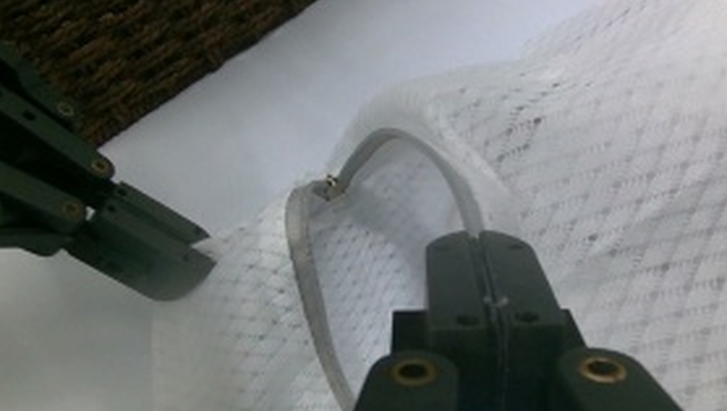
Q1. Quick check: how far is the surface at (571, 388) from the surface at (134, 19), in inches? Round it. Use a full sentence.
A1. The direct distance between the surface at (571, 388) and the surface at (134, 19) works out to 11 in.

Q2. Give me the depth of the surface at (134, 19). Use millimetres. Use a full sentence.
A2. The distance from the camera to the surface at (134, 19) is 288 mm.

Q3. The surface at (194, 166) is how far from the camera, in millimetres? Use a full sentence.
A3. The range from the camera to the surface at (194, 166) is 285 mm.

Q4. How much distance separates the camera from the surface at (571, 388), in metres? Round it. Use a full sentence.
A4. From where the picture was taken, the surface at (571, 388) is about 0.06 m away.

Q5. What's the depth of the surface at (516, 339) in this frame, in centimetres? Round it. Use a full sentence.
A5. The estimated depth of the surface at (516, 339) from the camera is 8 cm.

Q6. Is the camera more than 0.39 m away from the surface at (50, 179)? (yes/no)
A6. no

